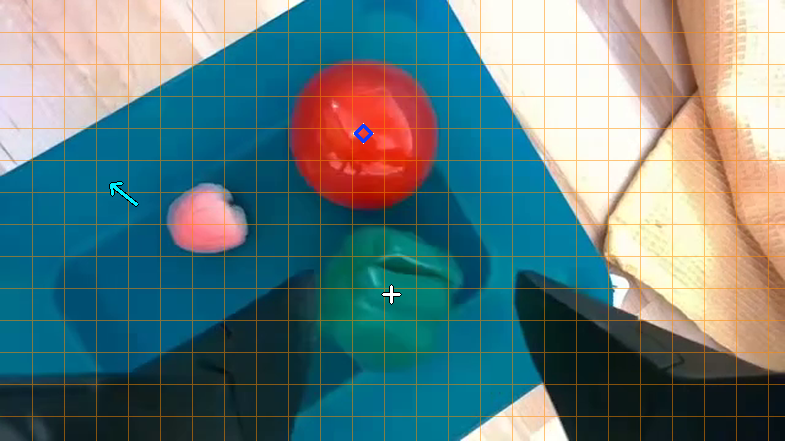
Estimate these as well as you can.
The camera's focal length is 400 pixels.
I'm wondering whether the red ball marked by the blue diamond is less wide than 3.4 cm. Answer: no
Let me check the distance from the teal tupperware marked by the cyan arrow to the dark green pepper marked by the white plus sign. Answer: 12.7 cm
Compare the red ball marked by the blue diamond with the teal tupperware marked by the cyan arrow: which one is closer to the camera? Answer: the red ball
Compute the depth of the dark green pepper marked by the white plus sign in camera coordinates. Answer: 12.8 cm
